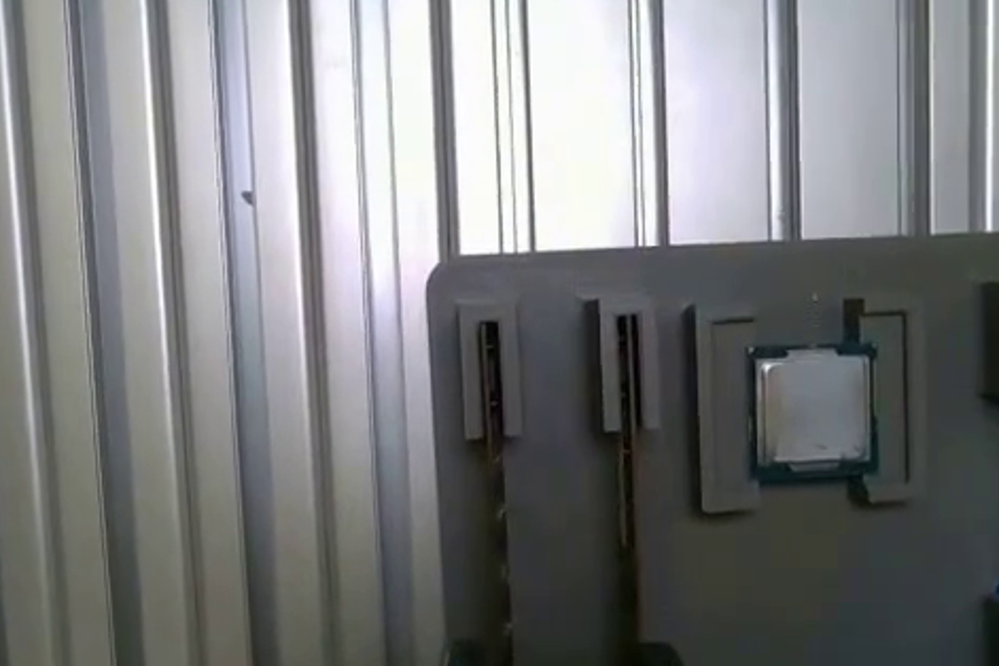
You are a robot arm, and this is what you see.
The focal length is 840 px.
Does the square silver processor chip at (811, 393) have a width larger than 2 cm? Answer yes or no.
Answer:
Yes
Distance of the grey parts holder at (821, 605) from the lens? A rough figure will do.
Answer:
Approximately 24 cm
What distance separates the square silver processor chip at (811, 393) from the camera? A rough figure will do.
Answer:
Approximately 23 cm
